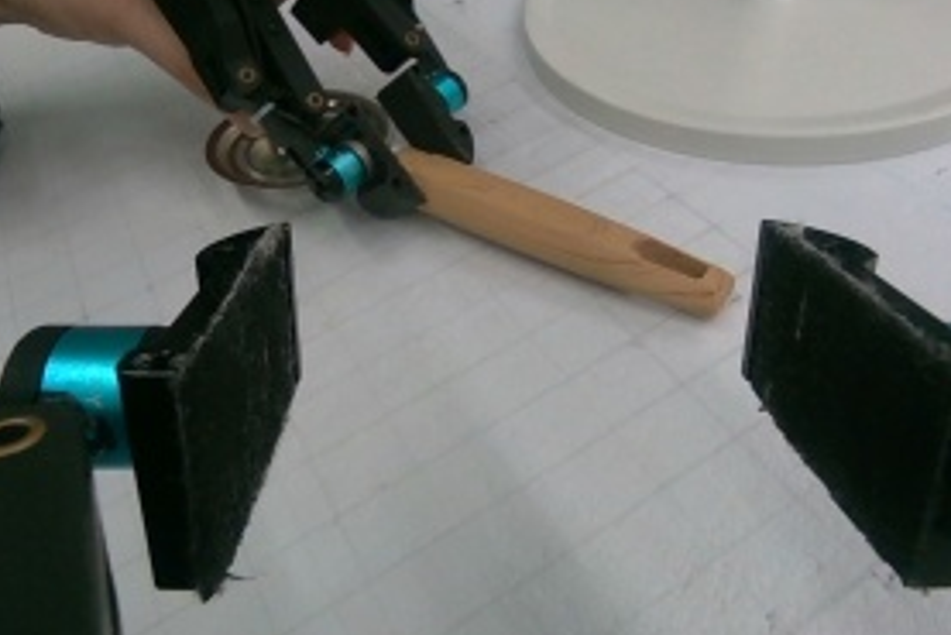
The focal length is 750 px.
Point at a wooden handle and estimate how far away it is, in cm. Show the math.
Pixel: (492, 207)
Opposite edges: (412, 178), (727, 296)
Span in the image = √((727 - 412)² + (296 - 178)²) = 336 px
Physical span ≈ 10.6 cm
Distance from the camera = focal length · physical span / span in the image = 750 · 10.6 / 336 = 23.7 cm
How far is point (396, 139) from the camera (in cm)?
29.6
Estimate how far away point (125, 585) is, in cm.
18.5
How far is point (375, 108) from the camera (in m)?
0.32
